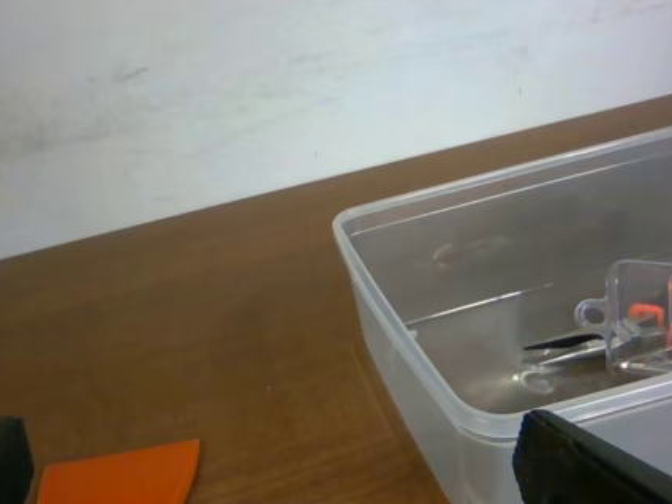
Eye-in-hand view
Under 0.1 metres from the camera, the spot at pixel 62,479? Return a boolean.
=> False
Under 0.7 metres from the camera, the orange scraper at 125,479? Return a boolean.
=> True
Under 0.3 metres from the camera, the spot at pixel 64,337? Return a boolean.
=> False
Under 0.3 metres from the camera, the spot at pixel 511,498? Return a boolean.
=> True
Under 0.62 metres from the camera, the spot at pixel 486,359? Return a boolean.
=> True
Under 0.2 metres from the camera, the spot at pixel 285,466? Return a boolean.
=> False
